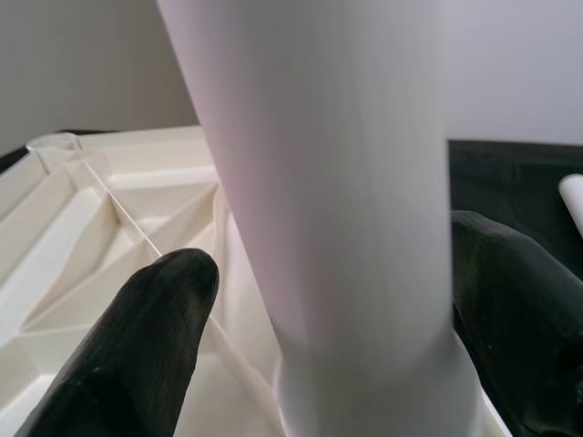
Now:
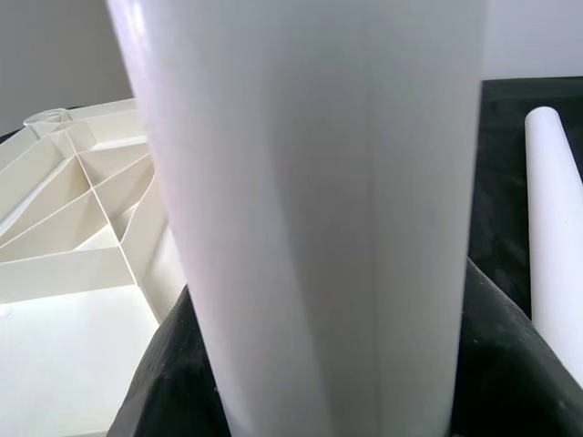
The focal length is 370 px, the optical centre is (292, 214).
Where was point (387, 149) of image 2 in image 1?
out of view
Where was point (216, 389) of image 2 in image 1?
out of view
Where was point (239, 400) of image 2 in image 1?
out of view
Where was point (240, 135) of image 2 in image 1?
out of view
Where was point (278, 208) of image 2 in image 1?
out of view
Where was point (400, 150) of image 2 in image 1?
out of view
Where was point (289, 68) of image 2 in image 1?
out of view
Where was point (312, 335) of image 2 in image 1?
out of view
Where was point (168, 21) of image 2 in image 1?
out of view
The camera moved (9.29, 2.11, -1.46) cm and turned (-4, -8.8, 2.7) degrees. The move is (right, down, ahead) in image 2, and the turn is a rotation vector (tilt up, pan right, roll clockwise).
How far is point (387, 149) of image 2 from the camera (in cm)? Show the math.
In image 1: out of view, so can't triangulate
Estimated depth ≈ 4.9 cm
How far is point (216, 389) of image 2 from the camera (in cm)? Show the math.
In image 1: out of view, so can't triangulate
Estimated depth ≈ 6.3 cm
